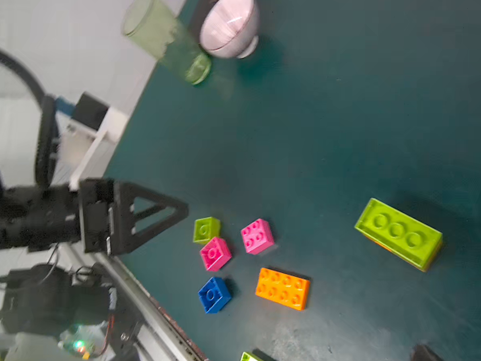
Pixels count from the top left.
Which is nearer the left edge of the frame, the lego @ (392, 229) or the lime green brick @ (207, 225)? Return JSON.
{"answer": "the lime green brick"}
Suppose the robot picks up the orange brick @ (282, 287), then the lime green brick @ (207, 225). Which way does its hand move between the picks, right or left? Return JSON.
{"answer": "left"}
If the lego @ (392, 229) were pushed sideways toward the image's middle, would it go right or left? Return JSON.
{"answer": "left"}
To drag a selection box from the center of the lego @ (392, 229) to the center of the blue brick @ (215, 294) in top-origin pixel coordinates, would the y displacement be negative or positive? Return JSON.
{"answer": "positive"}
